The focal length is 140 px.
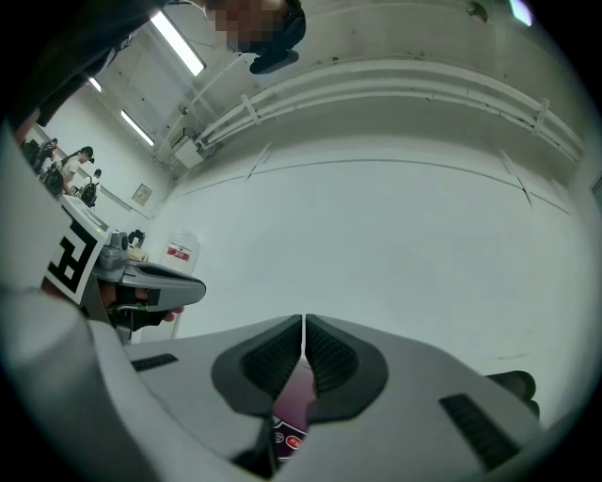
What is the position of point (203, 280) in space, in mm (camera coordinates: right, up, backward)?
(-774, -282, -949)

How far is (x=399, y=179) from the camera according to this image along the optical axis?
72.4 centimetres

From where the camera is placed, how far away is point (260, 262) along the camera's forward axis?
82.2 cm

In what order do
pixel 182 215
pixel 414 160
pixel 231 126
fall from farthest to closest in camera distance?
pixel 182 215, pixel 231 126, pixel 414 160

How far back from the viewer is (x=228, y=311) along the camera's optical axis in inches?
29.43

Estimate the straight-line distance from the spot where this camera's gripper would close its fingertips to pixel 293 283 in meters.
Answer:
0.597

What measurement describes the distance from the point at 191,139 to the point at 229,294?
292.3 centimetres

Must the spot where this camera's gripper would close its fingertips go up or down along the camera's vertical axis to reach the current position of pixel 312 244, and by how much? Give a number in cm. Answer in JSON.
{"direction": "up", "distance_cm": 4.9}

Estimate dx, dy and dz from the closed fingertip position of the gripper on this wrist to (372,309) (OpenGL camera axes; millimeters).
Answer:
(287, -213, -405)

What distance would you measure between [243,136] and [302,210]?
2695mm

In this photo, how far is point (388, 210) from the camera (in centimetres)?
67.3

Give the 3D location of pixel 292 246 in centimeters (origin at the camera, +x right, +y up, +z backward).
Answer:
(-6.4, -1.5, -78.8)

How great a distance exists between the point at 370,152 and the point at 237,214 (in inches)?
46.53

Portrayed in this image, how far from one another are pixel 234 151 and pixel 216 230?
1.803 m

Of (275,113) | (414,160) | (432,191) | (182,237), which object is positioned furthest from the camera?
(275,113)

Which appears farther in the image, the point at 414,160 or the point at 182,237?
the point at 182,237

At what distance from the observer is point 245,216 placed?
1.079m

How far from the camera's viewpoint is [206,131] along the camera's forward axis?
1.551 m

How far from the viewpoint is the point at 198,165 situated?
2.893 metres

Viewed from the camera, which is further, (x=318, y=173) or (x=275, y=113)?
(x=275, y=113)

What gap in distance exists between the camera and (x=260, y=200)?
43.36 inches

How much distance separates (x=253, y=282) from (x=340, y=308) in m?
0.492

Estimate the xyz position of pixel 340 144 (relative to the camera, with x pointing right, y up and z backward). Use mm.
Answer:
(345, 939, -1163)

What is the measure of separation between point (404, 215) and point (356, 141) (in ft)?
3.071

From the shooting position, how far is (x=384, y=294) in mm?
521

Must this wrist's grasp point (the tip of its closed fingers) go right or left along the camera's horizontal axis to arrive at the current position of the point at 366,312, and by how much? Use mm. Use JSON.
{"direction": "right", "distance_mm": 261}
